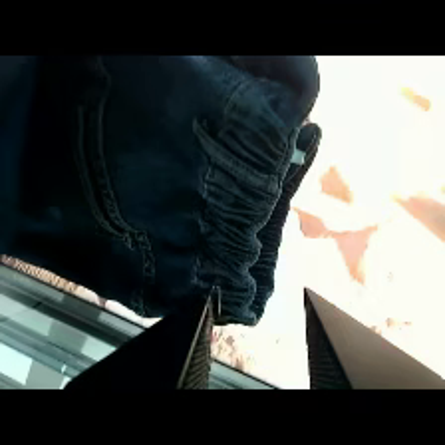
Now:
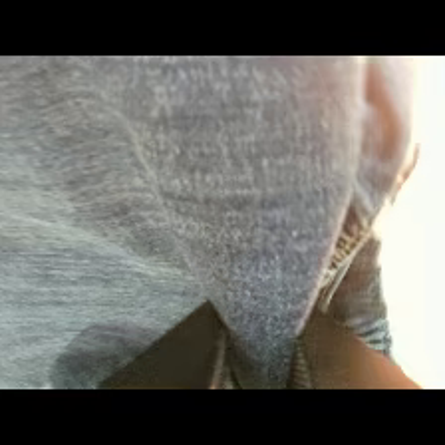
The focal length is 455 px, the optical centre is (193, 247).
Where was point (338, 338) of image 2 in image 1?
on the gripper
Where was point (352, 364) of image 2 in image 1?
on the gripper
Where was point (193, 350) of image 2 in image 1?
on the gripper
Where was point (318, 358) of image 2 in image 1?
on the gripper
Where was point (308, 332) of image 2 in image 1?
on the gripper
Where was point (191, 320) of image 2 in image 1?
on the gripper
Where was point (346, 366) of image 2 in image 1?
on the gripper
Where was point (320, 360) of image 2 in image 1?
on the gripper
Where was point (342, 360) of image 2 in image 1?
on the gripper
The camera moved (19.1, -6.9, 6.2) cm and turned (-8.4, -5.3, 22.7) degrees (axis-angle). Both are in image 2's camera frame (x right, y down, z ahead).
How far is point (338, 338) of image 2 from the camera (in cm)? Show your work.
Match in image 1: it moves with the camera, so can't triangulate
Depth ≈ 11.9 cm
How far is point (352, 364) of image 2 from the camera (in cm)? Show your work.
Match in image 1: it moves with the camera, so can't triangulate
Depth ≈ 10.5 cm
